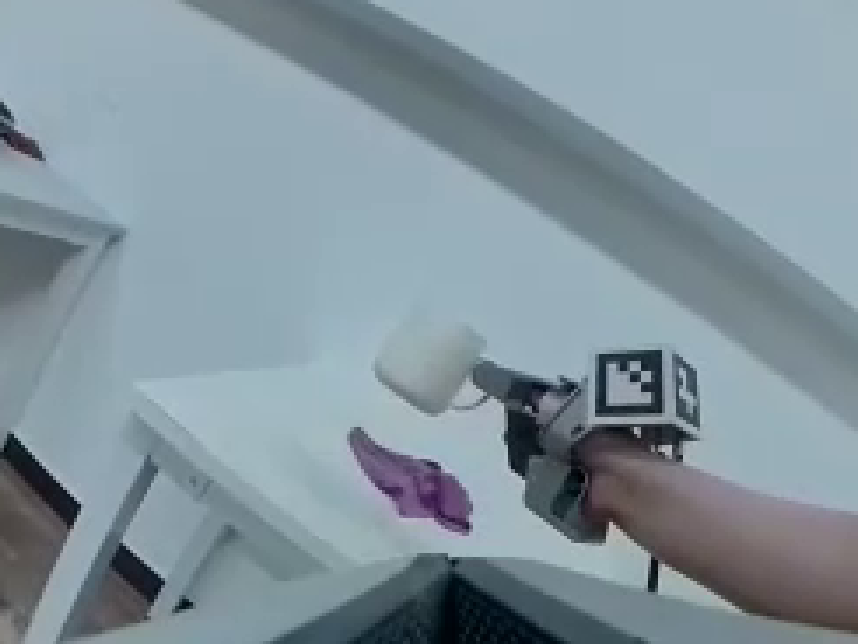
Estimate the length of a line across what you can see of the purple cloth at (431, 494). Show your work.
True span: about 18.3 cm
Edges: (362, 463), (471, 512)
Span in pixels = sqrt((471 - 362)^2 + (512 - 463)^2) = 120 px
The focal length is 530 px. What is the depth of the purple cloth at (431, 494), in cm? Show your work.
Depth = focal length * true span / span in pixels = 530 * 18.3 / 120 = 80.8 cm
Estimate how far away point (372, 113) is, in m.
1.165
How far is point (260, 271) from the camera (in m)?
1.157
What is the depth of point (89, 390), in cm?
117.5
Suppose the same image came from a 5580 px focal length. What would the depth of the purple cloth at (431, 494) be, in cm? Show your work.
Depth = focal length * true span / span in pixels = 5580 * 18.3 / 120 = 851.0 cm
